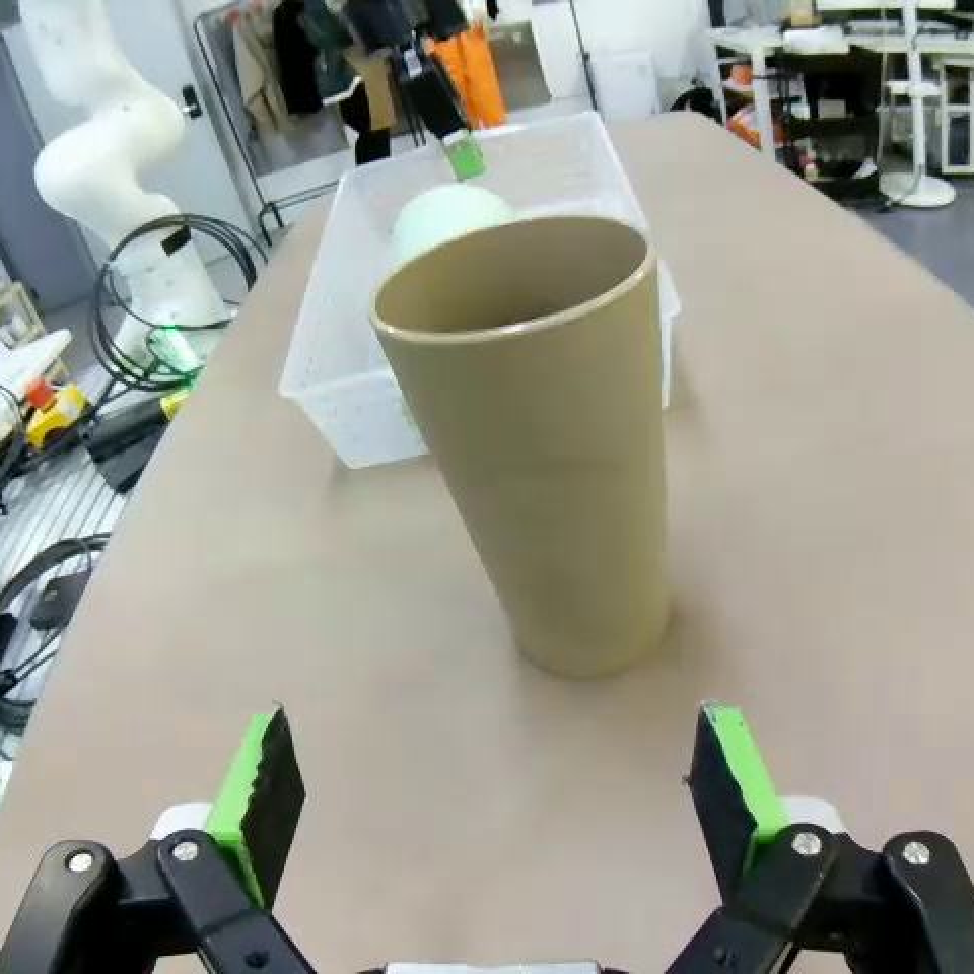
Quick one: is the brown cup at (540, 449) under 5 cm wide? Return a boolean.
False
